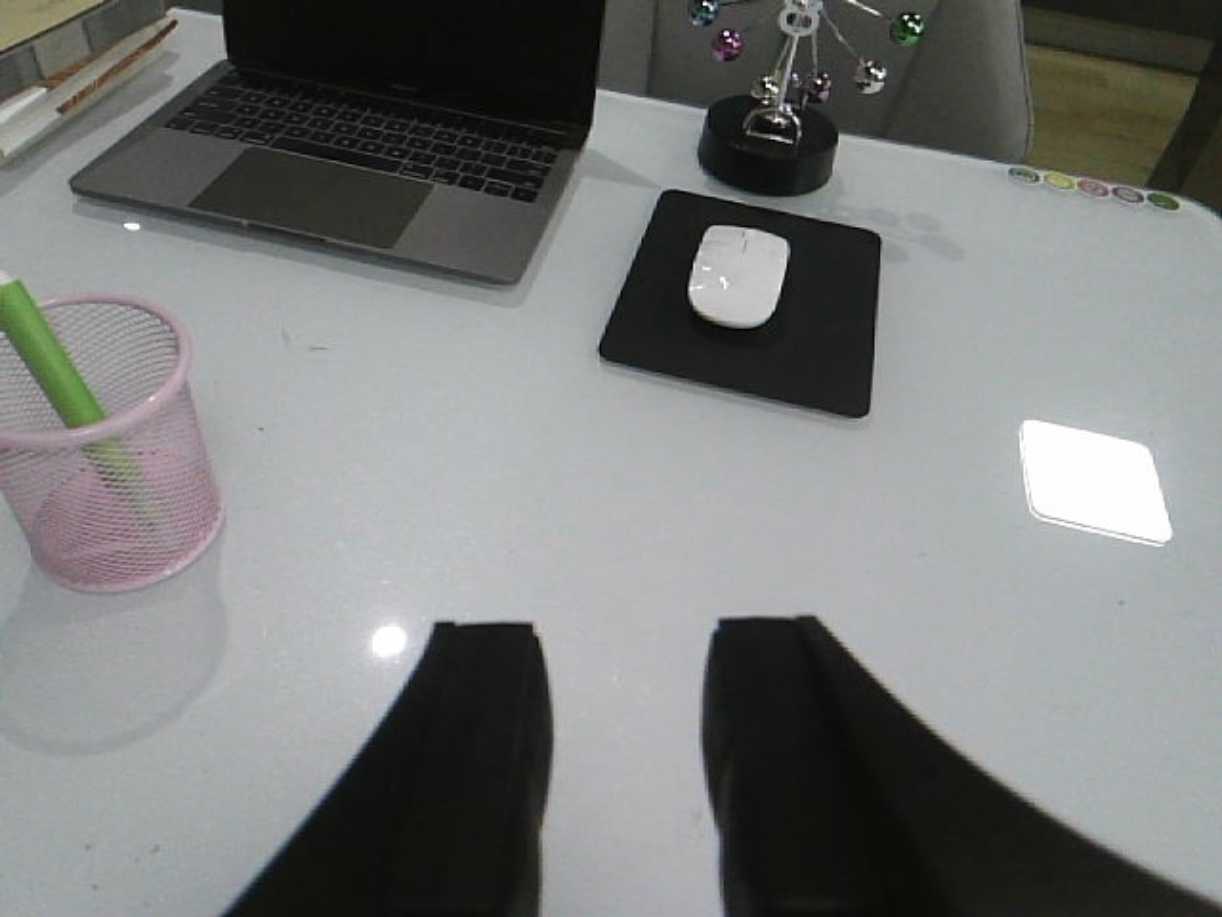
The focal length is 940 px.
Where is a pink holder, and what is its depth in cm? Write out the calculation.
Pixel: (111, 497)
Edge pixels: (71, 296), (128, 589)
Size in the image = √((128 - 71)² + (589 - 296)²) = 298 px
Physical size ≈ 12.8 cm
Depth = focal length · physical size / size in the image = 940 · 12.8 / 298 = 40.4 cm
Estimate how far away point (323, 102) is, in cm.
72.9
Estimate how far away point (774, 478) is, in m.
0.505
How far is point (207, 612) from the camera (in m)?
0.414
